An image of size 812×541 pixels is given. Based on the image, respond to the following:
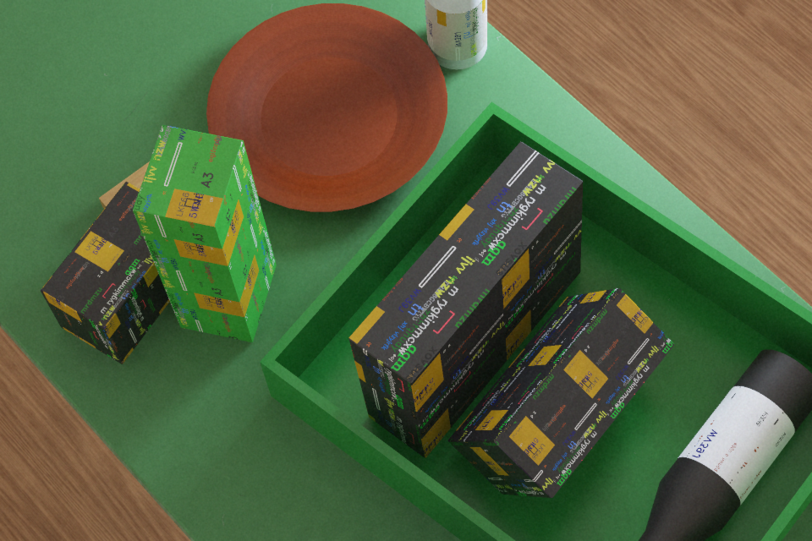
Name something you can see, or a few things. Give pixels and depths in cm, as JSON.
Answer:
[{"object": "box", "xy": [470, 299], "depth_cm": 131.4}]

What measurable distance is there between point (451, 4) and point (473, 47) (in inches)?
3.02

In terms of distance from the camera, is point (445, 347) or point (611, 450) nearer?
point (445, 347)

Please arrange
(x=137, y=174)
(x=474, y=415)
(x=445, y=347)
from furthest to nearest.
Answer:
(x=137, y=174), (x=474, y=415), (x=445, y=347)

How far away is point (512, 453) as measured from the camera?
1319 mm

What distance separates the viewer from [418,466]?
4.680 ft

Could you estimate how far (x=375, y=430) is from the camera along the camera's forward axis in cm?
144.1

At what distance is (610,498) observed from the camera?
1.407m

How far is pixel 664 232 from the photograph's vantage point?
1437 mm

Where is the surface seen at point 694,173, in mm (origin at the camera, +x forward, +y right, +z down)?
(2321, 381, -128)

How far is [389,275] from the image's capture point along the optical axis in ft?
4.925

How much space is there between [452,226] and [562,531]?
262mm

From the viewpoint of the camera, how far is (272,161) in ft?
5.086

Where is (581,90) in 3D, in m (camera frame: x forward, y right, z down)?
(2.384, 0.238, -0.243)

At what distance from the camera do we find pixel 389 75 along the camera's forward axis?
5.193ft

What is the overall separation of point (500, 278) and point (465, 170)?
0.209 m

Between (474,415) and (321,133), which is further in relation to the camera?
(321,133)

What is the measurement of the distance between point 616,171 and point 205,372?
0.396 m
